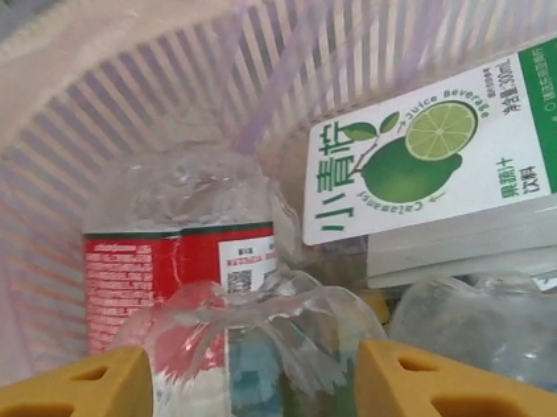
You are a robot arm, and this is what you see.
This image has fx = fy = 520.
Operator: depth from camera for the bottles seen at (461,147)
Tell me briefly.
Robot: Roughly 0.158 m from the viewpoint.
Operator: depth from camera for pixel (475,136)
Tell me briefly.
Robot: Roughly 0.157 m from the viewpoint.
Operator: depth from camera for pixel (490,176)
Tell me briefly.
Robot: Roughly 0.149 m from the viewpoint.
